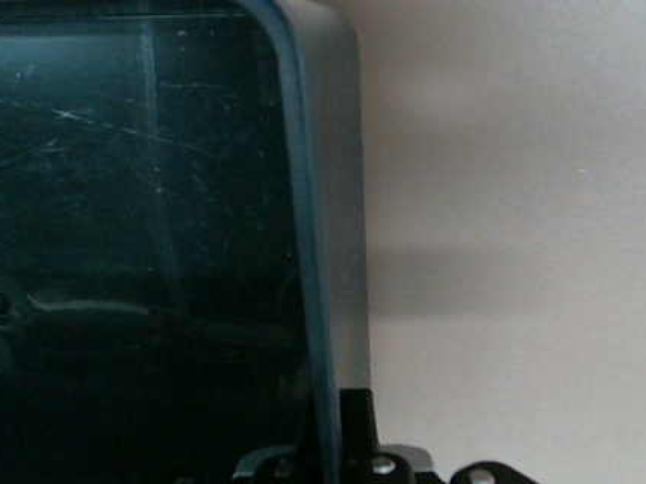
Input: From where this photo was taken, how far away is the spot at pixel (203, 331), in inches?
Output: around 9.0 inches
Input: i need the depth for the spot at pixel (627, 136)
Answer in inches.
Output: around 7.7 inches
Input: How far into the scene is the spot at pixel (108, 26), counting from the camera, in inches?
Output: around 7.2 inches
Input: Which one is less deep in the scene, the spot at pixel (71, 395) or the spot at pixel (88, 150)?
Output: the spot at pixel (88, 150)
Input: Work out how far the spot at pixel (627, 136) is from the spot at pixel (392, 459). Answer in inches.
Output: around 5.7 inches
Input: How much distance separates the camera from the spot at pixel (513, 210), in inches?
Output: around 8.6 inches
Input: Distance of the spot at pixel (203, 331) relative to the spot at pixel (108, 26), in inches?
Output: around 4.4 inches
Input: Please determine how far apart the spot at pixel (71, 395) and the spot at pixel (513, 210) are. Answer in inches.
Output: around 7.6 inches
